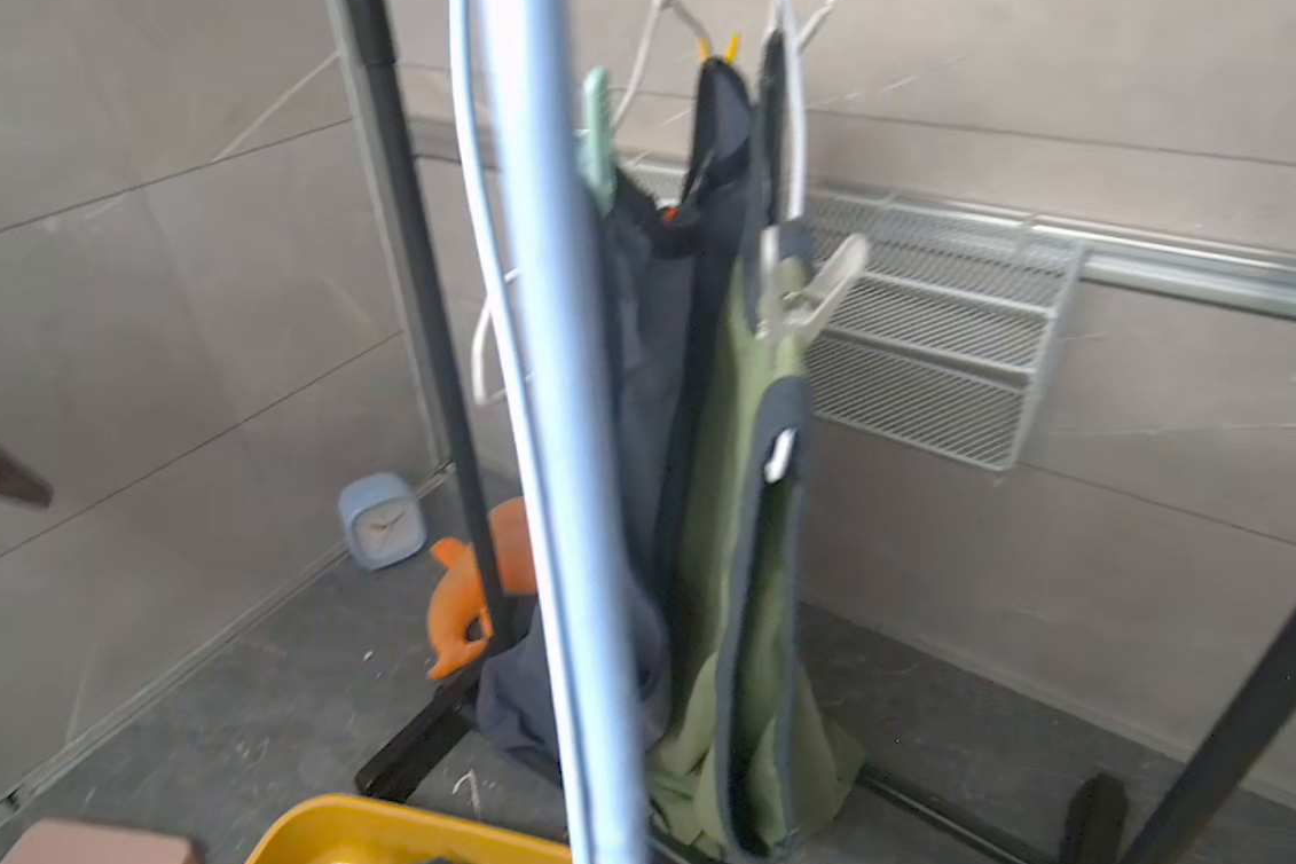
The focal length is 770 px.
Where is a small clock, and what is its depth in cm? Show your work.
Position in the image: (382, 520)
Edge pixels: (366, 475), (396, 563)
Size in the image = √((396 − 366)² + (563 − 475)²) = 93 px
Physical size ≈ 10.7 cm
Distance from the camera = focal length × physical size ÷ size in the image = 770 × 10.7 ÷ 93 = 88.6 cm
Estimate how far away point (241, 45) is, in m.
0.764
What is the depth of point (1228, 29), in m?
0.478
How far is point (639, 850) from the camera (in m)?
0.069
